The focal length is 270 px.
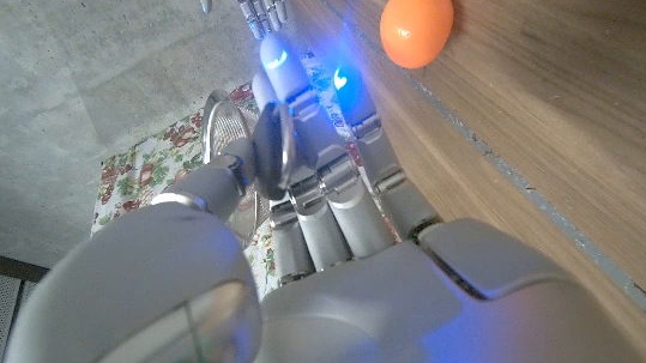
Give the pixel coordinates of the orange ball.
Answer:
(417, 22)

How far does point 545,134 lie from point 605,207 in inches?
2.82

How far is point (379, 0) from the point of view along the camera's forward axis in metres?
0.415

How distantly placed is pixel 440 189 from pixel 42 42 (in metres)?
1.109

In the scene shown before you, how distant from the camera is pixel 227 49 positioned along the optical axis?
3.238 ft

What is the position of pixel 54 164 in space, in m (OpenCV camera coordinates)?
(-0.961, -0.052, 0.992)

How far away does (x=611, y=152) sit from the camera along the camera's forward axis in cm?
19.6

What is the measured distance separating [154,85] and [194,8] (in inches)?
11.05

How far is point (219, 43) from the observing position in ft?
3.169

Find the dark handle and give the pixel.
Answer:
(273, 153)

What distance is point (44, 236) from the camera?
1.148 metres

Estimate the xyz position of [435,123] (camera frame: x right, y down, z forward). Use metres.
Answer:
(0.172, -0.080, 0.410)

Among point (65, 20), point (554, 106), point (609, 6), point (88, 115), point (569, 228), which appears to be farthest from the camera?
point (88, 115)

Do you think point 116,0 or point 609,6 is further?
point 116,0

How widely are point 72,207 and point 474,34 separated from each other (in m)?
1.457

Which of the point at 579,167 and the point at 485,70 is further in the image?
the point at 485,70

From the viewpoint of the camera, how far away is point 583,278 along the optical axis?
0.266m

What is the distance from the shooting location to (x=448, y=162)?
0.418 m

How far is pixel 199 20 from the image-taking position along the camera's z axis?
0.906 m
